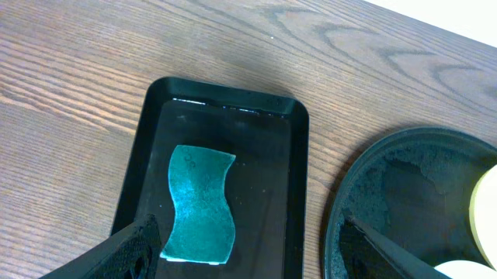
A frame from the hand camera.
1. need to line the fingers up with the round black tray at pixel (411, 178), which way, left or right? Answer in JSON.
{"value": "right"}
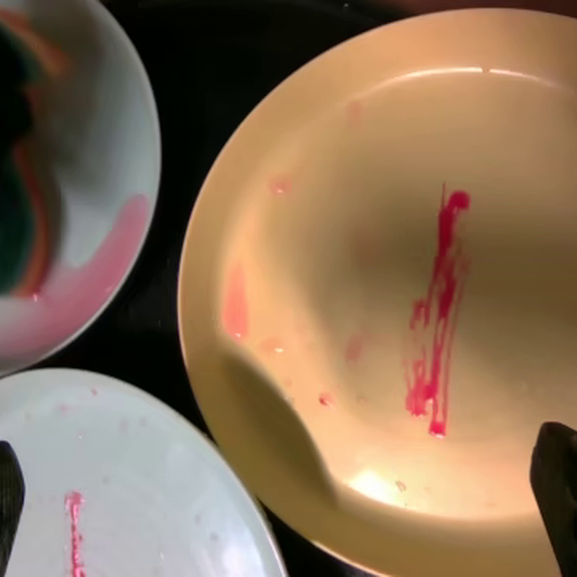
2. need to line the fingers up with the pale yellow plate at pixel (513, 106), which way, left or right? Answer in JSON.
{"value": "right"}
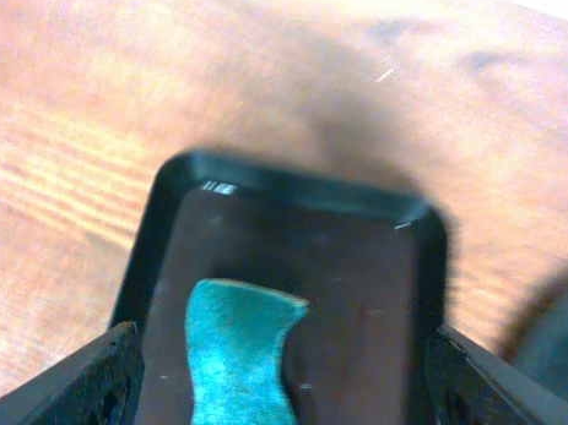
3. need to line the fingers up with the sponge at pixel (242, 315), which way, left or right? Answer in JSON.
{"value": "left"}
